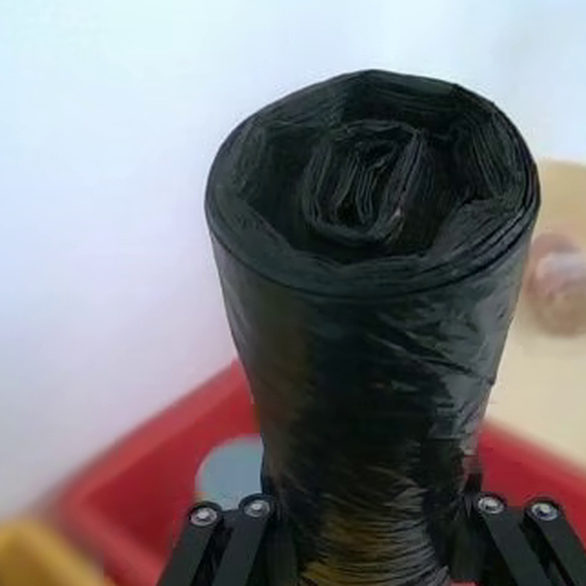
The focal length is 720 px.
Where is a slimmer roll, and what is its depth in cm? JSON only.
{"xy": [373, 201], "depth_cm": 10.7}
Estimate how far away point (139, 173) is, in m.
0.294
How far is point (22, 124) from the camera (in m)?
0.245
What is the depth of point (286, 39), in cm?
32.4
